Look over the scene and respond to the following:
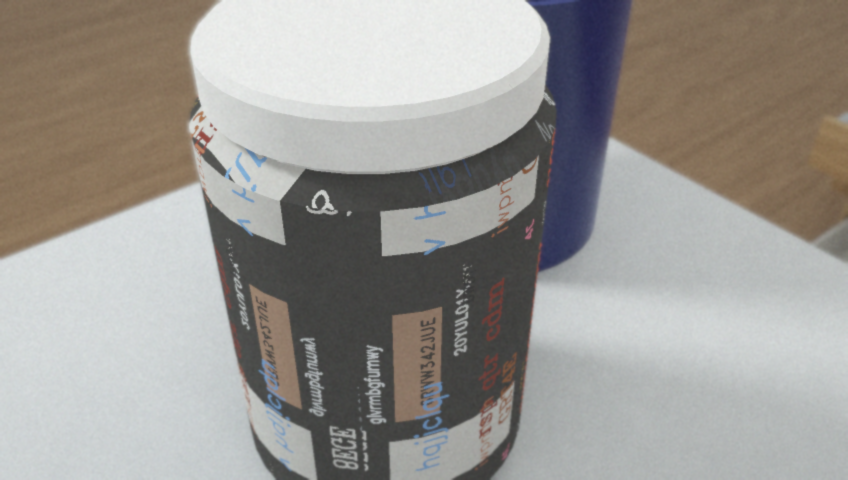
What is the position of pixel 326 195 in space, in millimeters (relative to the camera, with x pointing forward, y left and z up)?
(158, 19, 9)

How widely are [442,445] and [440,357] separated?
33 millimetres

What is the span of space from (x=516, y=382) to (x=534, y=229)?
0.172ft

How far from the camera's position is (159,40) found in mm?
1996

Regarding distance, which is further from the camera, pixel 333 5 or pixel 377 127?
pixel 333 5

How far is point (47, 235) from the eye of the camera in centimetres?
139.3

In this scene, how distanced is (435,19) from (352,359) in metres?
0.078

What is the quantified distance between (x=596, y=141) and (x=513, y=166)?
13.4 cm

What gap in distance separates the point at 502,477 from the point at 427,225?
111 mm

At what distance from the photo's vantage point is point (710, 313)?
0.297 metres

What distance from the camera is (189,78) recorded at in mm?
1842

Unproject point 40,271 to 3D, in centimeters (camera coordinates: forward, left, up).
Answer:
(31.4, 14.9, -1.2)

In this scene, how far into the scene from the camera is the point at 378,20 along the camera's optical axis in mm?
179

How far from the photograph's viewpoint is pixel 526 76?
6.37 inches

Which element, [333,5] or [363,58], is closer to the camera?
[363,58]

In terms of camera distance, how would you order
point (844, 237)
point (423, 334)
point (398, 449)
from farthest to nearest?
point (844, 237) > point (398, 449) > point (423, 334)

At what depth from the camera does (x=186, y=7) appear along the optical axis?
2154 millimetres

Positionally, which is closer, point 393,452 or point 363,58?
point 363,58

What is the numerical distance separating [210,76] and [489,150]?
5.8cm

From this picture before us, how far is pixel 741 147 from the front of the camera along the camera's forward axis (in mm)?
1620

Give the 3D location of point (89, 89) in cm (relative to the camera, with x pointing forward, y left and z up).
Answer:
(180.0, 74.2, 33.4)

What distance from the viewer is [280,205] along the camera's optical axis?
161mm

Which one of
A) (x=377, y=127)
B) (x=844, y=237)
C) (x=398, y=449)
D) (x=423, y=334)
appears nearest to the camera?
(x=377, y=127)
